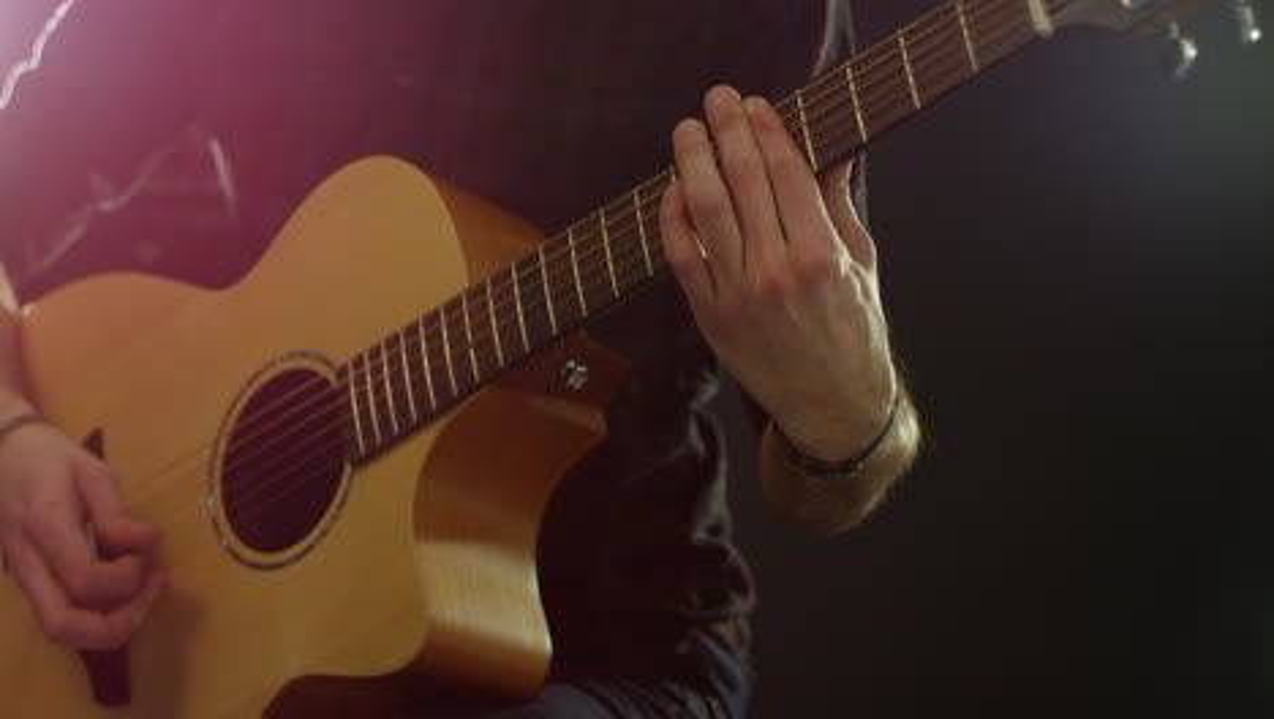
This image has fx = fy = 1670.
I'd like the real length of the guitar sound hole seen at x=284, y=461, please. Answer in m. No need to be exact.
0.10 metres
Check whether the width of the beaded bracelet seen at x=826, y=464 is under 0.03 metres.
No
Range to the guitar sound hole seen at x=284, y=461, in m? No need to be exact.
0.91 metres
